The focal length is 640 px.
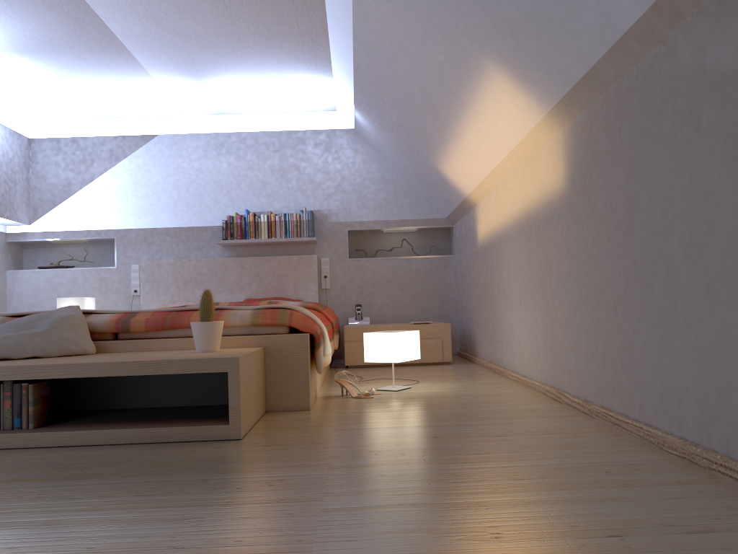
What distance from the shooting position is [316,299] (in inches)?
235

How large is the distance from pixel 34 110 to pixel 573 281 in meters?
5.20

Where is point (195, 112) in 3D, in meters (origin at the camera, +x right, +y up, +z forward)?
(-1.64, 1.56, 6.04)

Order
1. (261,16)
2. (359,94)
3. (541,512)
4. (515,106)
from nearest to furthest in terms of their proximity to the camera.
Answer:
1. (541,512)
2. (515,106)
3. (261,16)
4. (359,94)

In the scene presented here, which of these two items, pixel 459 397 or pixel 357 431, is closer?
pixel 357 431

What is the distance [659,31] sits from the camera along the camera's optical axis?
190 centimetres

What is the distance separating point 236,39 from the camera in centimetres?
447

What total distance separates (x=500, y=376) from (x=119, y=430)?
2.49 metres

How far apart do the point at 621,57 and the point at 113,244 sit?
5.42m

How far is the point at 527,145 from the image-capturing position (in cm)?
331

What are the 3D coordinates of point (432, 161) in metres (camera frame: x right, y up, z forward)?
(0.49, 0.89, 4.94)

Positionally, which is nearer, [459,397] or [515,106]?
[515,106]

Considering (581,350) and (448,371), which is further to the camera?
(448,371)

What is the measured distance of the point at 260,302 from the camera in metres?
4.99

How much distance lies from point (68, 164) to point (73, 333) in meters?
3.79

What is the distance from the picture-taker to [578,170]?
2686 millimetres

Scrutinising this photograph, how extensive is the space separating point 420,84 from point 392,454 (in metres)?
2.48

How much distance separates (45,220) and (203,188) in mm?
1515

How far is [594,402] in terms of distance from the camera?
259cm

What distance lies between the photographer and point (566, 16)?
2.20 meters

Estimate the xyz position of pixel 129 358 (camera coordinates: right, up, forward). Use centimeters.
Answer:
(-96, -32, 255)

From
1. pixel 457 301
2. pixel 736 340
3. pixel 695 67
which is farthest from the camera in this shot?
pixel 457 301

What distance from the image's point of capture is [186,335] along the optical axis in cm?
315
